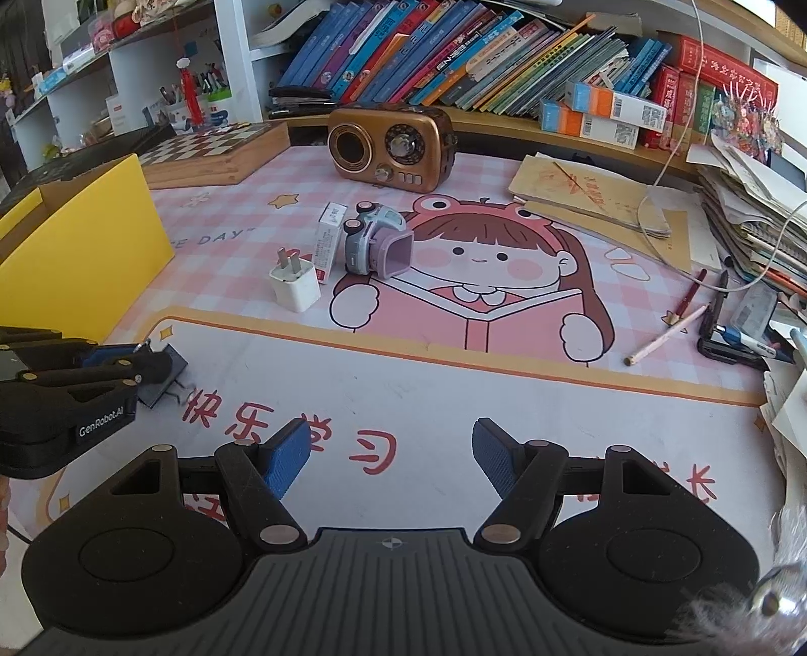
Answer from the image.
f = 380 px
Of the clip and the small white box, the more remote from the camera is the small white box.
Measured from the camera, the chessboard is 44 cm away.
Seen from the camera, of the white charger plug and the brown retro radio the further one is the brown retro radio.
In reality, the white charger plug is 4 cm wide.
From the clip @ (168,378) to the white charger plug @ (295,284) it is 11 cm.
